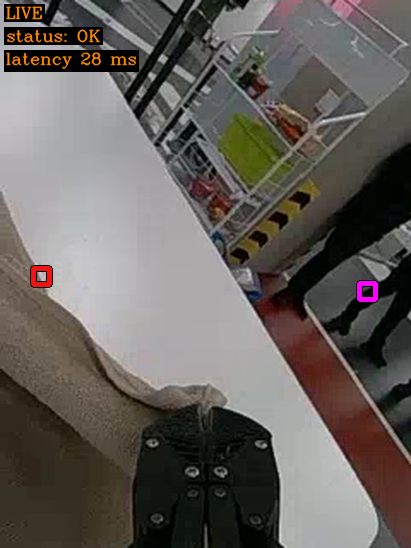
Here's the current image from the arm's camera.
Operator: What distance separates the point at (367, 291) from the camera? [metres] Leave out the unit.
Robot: 3.29
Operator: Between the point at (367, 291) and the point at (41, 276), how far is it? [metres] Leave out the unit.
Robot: 3.32
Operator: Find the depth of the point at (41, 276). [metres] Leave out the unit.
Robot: 0.39
